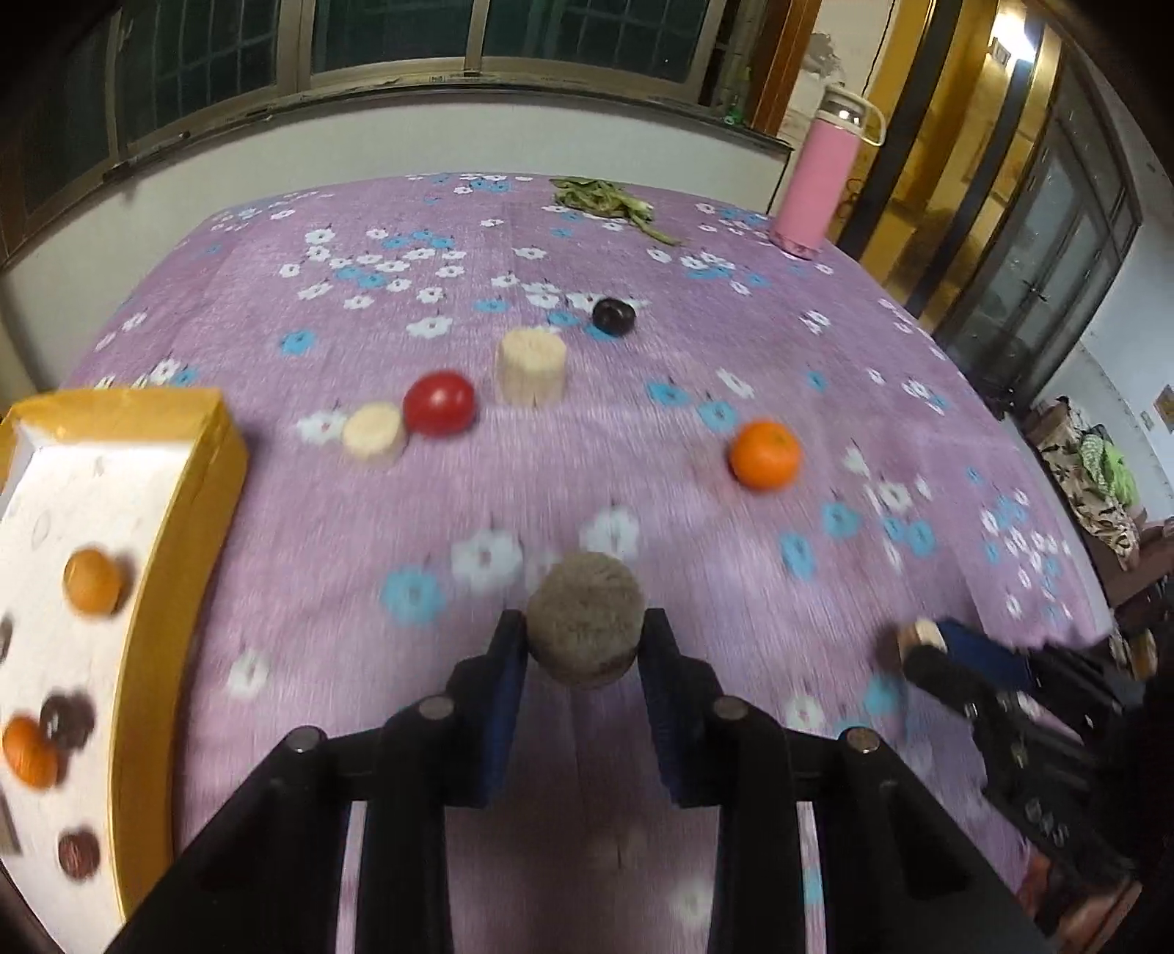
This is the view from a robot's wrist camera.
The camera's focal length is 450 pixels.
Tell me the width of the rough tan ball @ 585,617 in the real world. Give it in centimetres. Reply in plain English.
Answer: A gripper closing on the rough tan ball @ 585,617 needs an opening of about 2.8cm.
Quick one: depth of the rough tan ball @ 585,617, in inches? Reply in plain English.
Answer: The rough tan ball @ 585,617 is at a depth of 4.1in.
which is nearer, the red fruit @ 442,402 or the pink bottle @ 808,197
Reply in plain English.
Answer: Of the red fruit @ 442,402 and the pink bottle @ 808,197, nearest the camera position is the red fruit.
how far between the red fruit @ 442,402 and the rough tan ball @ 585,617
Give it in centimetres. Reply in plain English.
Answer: The rough tan ball @ 585,617 lies at a distance from the red fruit @ 442,402 of about 11.6cm.
